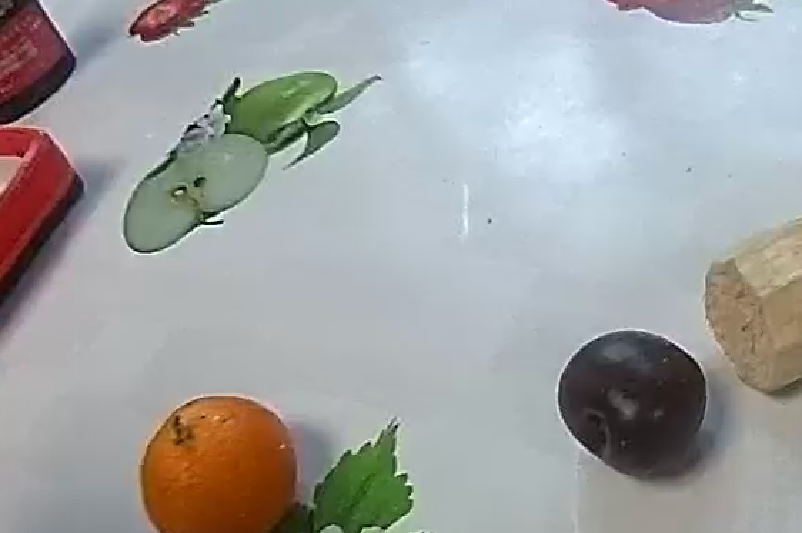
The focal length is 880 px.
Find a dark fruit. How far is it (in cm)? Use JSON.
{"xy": [630, 395], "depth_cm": 16.0}
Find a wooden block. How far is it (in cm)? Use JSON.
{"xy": [797, 292], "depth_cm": 16.1}
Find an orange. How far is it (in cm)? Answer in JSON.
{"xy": [217, 461], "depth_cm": 17.0}
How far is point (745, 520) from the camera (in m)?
0.16
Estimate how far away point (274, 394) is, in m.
0.21
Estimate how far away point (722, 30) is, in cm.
25.8
